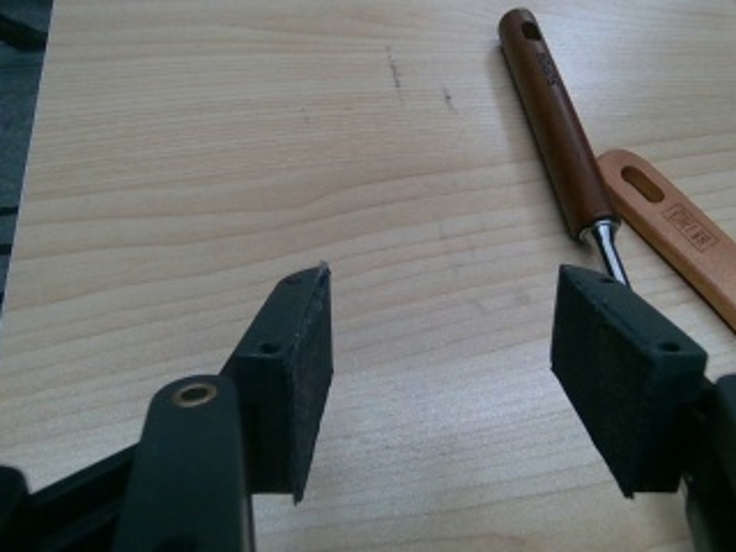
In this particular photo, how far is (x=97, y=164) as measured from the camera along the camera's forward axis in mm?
196

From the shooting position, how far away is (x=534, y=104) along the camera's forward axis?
0.209 meters

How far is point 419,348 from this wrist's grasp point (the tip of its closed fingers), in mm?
51

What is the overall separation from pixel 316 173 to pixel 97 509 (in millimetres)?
151

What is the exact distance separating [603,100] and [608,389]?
19.3 centimetres

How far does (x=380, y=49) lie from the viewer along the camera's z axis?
0.782 feet

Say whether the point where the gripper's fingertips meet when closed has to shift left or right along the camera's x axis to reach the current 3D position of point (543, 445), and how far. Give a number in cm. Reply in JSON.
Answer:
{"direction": "right", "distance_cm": 3.8}

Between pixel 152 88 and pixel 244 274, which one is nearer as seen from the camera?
pixel 244 274

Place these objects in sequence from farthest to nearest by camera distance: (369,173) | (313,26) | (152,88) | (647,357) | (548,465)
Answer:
1. (313,26)
2. (152,88)
3. (369,173)
4. (548,465)
5. (647,357)

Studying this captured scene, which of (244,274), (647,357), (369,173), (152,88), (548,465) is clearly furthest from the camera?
(152,88)

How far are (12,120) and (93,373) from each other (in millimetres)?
1116

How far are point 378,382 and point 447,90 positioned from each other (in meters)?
0.141

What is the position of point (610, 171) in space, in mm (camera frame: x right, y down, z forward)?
(97, -42, 194)

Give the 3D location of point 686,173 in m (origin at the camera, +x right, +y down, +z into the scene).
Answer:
(0.137, -0.044, 0.207)

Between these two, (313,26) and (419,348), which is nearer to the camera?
(419,348)

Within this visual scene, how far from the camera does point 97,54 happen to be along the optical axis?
0.229 m

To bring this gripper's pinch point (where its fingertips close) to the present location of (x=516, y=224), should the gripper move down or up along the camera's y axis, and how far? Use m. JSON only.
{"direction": "up", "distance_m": 0.027}

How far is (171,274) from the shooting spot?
17.2 cm

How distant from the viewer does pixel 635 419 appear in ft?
0.234

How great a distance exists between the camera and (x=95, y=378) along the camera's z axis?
0.154m

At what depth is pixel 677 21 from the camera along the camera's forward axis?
26.3 cm

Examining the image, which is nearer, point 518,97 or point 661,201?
point 661,201

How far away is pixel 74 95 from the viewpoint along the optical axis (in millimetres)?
215

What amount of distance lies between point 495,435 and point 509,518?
2.3 centimetres

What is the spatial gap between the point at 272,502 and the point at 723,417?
114 millimetres

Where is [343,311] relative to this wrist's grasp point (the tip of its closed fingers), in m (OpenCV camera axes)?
(-0.023, 0.004, 0.054)

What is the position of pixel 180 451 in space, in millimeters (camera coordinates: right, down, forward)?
(-22, 20, 58)
